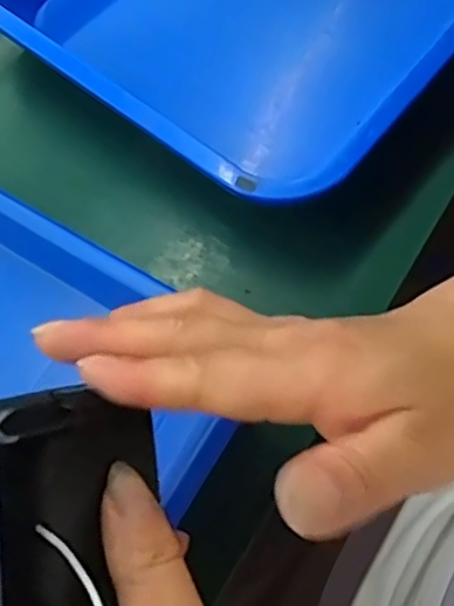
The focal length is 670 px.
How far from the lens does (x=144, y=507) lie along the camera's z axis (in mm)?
217

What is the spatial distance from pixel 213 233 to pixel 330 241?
0.235ft

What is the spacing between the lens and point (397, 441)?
0.644 ft

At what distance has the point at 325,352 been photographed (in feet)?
0.684

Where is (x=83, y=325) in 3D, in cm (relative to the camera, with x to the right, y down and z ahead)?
(-4.7, 0.7, 22.6)

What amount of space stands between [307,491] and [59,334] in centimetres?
9.8

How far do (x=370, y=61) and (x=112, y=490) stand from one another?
11.68 inches

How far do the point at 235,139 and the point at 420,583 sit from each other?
244 mm

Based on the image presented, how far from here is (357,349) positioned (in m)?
0.210

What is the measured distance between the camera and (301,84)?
382 millimetres

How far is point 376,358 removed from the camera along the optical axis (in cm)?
20.9

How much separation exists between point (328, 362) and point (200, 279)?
149 mm

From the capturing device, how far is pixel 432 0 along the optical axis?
0.409 metres

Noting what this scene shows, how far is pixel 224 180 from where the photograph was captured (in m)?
0.314

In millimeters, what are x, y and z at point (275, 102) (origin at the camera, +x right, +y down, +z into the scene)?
(28, -117, 378)

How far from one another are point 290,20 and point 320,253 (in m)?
0.149

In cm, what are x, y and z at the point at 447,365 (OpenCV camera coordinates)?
(7.1, 2.0, 21.4)

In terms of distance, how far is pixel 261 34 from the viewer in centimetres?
39.3
